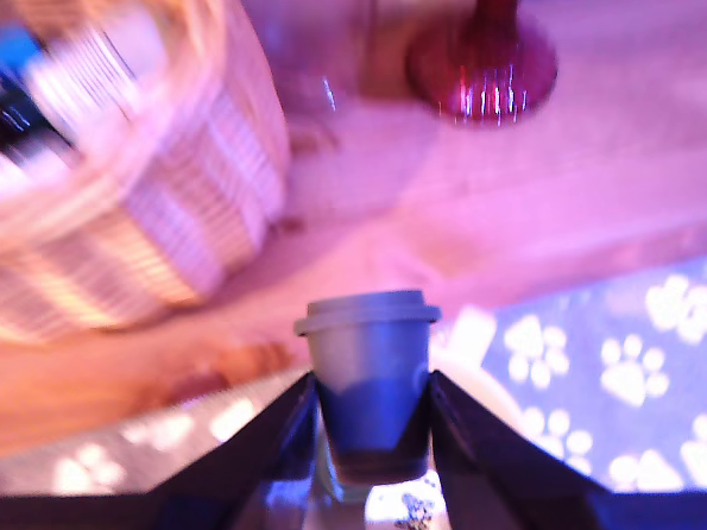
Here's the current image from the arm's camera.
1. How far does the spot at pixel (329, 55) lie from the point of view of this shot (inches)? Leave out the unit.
13.4
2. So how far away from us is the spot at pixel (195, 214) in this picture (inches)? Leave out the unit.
8.0
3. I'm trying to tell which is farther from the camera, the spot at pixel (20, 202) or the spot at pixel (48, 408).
spot at pixel (48, 408)
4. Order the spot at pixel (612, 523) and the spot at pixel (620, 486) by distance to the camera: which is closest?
spot at pixel (612, 523)
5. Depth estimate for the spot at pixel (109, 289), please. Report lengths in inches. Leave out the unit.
8.0
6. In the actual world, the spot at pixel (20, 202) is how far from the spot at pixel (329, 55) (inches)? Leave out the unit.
9.0
